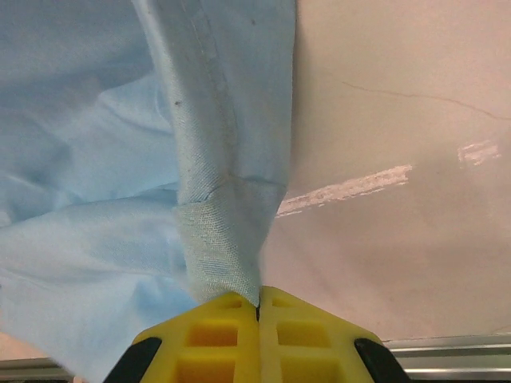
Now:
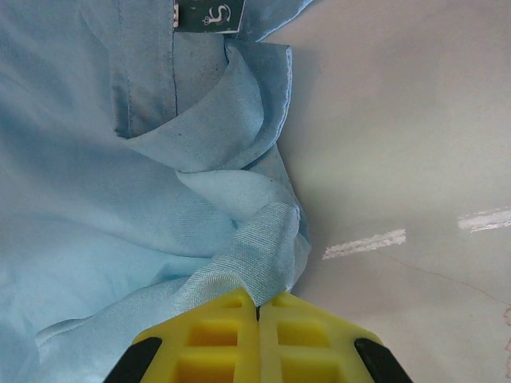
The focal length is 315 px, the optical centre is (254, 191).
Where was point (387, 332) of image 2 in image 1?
[450, 224]
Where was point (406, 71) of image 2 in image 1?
out of view
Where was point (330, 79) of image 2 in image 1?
out of view
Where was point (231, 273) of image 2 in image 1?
moved
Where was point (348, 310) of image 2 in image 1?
[396, 200]
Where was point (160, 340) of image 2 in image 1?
on the gripper
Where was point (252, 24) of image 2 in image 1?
out of view
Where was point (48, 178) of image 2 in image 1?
out of view
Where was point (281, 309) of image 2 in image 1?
on the gripper
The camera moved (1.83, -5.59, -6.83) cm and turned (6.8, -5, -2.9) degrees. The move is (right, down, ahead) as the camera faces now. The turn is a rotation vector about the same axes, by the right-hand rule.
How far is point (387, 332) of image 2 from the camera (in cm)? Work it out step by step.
In image 1: (450, 224)
Lens distortion: small
Corrected for the turn = (450, 224) rotated by (-6.8, 5, 2.9) degrees = (492, 277)
Shift in x = 492 - 387 = 105 px
Pixels from centre = 492 - 254 = 238 px
Depth = (focal length × move right - pixels from centre × move ahead) / shift = (315 × 1.83 - 238 × (-6.83)) / 105 = (576.45 - (-1625.54)) / 105 = 2201.99 / 105 = 21.0 cm
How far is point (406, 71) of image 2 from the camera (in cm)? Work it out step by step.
In image 1: out of view, so can't triangulate
Depth ≈ 15.3 cm
